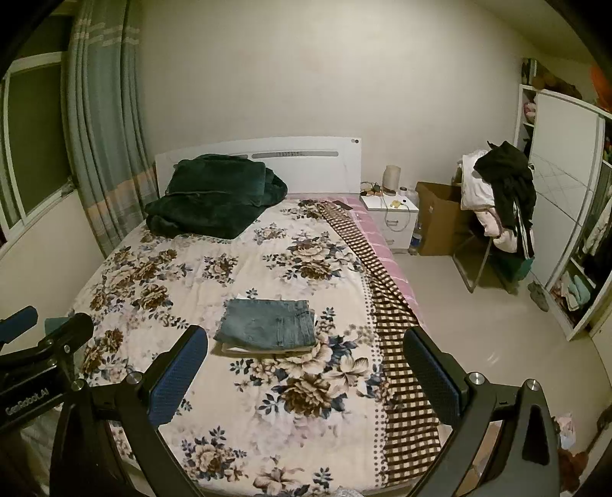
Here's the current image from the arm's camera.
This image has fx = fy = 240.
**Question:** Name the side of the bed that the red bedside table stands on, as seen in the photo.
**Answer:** The right side, but the bedside table is white, not red.

**Question:** How far is the spot at pixel (233, 339) to the checked cloth at (386, 306) (m)? Roughly is fine. Digits only.
**Answer:** 0.6

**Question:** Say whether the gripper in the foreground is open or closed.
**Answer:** Open

**Question:** Distance from camera to the checked cloth at (386, 306): does it exceed 2 m? Return a boolean.
**Answer:** False

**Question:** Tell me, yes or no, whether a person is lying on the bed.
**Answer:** No

